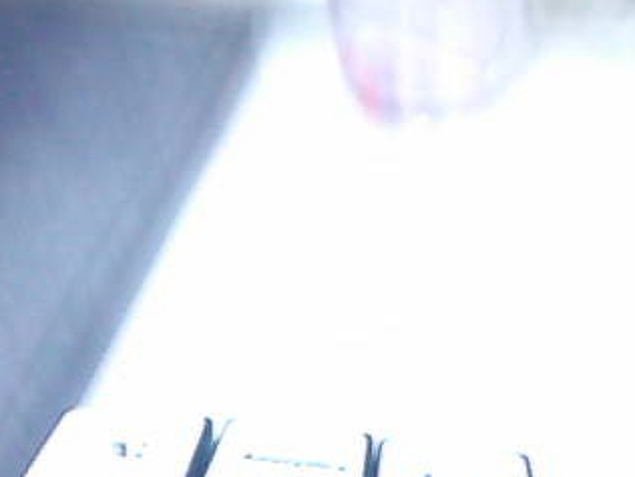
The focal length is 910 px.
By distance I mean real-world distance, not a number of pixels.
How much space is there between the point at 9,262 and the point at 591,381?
198 mm

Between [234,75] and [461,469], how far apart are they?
291 mm

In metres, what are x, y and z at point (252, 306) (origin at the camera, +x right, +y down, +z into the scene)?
(-0.023, 0.024, 0.319)

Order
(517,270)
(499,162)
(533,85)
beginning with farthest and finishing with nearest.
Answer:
(533,85) → (499,162) → (517,270)

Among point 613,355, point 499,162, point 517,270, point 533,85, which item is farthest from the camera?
point 533,85

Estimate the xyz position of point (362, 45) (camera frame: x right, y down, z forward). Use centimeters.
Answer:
(1.6, -6.9, 32.6)

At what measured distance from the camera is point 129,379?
0.998 feet

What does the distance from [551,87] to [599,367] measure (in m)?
0.141

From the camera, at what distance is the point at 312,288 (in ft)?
1.054

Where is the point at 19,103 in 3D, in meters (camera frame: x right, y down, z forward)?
(-0.122, -0.055, 0.379)

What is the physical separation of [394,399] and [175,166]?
0.123 meters

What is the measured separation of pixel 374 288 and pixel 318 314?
0.072 ft

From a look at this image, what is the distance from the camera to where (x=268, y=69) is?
0.406m

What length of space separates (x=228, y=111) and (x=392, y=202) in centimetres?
7.7

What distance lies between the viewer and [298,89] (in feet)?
1.311

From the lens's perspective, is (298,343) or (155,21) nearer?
(298,343)

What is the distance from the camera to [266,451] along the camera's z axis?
0.108 m

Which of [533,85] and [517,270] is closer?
[517,270]

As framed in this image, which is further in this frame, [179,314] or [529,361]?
[179,314]

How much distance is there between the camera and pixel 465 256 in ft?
1.059

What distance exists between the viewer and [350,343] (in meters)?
0.303

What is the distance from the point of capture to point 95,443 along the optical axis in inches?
4.17

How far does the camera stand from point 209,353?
30.8 centimetres
